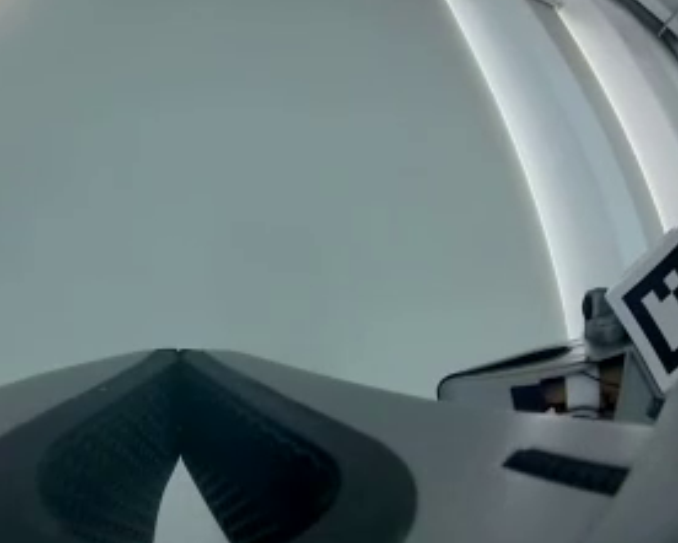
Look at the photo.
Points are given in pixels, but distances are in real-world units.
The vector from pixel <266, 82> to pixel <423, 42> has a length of 60.8 cm.
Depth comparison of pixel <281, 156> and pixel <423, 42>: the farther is pixel <423, 42>.
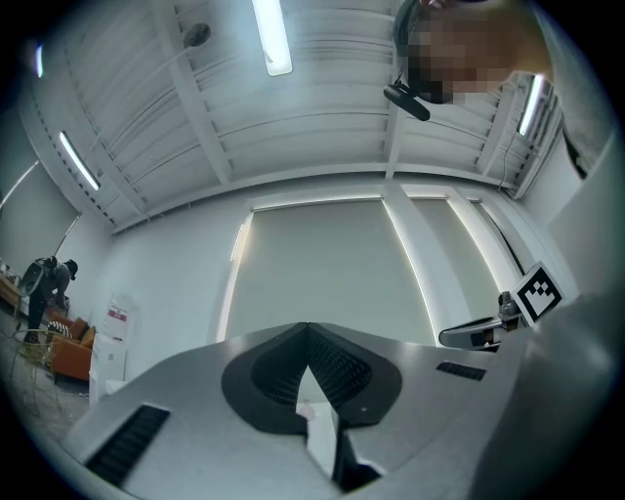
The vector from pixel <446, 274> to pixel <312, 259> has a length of 112.8 cm.
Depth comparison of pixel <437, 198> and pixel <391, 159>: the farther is pixel <437, 198>.
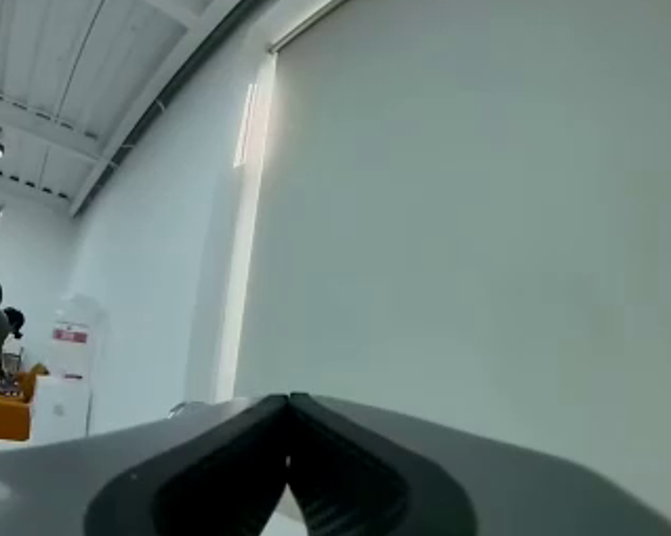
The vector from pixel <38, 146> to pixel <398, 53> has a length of 365.8 cm.
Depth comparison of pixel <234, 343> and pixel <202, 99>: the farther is pixel <202, 99>.
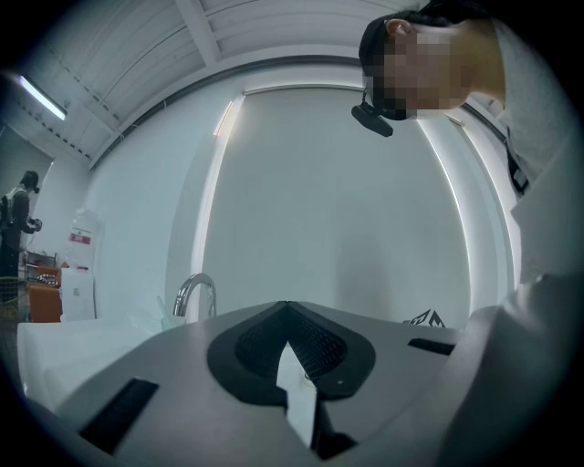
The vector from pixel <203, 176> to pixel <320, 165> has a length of 60.9 cm.
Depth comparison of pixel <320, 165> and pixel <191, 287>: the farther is pixel <320, 165>.
